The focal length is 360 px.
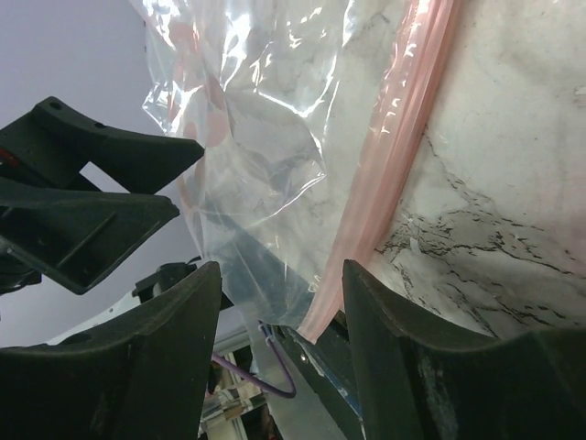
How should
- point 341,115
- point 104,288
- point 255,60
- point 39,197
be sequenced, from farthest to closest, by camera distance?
point 104,288 > point 255,60 > point 39,197 > point 341,115

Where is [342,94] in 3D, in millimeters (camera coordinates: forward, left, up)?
(161, -21, 57)

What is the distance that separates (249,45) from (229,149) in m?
0.114

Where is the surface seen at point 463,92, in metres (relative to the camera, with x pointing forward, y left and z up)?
(0.102, -0.048, 0.037)

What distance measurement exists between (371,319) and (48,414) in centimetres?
6.9

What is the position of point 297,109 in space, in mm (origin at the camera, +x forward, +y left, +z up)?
(210, -1, 66)

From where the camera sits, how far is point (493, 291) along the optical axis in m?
0.115

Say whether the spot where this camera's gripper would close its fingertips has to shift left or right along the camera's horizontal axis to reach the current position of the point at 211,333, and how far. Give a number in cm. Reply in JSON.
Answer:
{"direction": "left", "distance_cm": 2.4}

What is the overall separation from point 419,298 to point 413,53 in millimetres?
97

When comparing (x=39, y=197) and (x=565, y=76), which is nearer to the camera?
(x=565, y=76)

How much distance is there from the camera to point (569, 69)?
0.076 metres

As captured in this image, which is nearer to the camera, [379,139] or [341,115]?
[379,139]

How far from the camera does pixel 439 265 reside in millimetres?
136

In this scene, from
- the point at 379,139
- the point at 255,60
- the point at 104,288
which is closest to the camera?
the point at 379,139

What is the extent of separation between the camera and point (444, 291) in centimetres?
13.8

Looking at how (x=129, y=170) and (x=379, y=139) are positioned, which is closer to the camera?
(x=379, y=139)

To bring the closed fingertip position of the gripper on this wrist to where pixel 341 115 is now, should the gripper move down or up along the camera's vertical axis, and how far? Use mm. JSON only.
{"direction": "up", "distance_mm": 69}

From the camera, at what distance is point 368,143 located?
0.153 m

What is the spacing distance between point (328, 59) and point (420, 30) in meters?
0.061

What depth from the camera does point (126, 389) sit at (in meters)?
0.066

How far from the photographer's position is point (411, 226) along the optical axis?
145mm

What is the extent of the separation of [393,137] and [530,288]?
6.9cm

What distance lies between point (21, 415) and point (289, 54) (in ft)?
0.636

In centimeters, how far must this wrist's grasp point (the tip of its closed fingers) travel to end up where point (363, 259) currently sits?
5.5

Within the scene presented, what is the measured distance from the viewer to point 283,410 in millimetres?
706

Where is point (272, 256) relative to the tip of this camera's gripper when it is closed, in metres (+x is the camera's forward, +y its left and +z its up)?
(0.177, 0.015, -0.011)

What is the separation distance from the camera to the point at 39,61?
62.1cm
